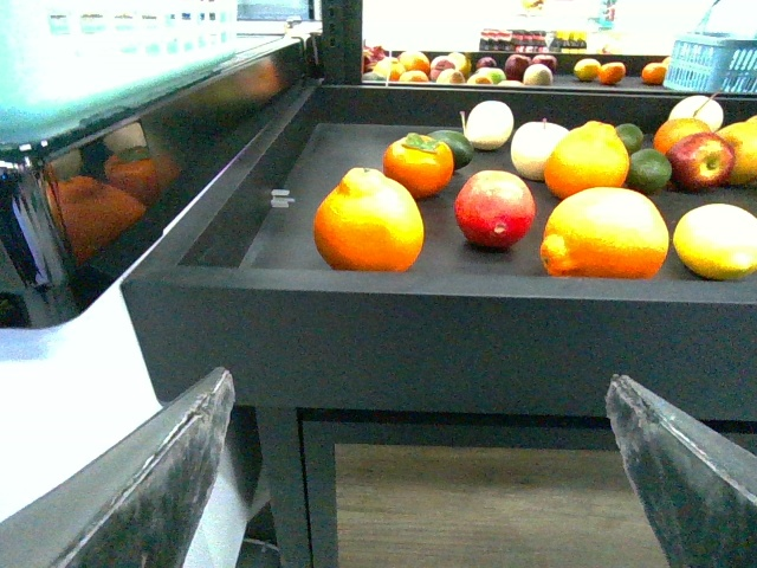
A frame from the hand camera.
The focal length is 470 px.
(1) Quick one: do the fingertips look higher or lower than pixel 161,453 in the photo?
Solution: Higher
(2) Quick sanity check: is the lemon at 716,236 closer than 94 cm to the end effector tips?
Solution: Yep
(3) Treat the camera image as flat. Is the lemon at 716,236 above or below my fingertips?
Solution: Above
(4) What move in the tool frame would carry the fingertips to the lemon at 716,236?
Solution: 26.8 cm right / 8.4 cm down / 27.5 cm forward
